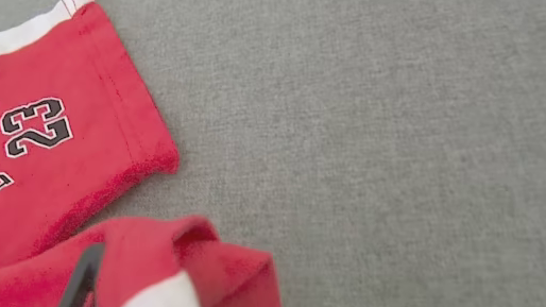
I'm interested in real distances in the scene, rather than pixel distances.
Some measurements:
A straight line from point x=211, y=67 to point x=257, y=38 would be 2.3 cm long.
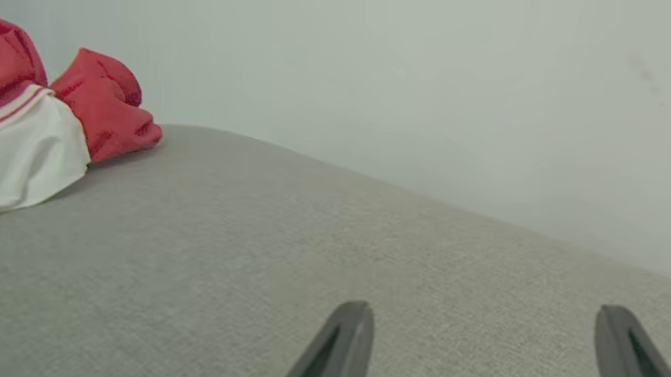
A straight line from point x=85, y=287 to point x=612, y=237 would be 38.8 cm long.
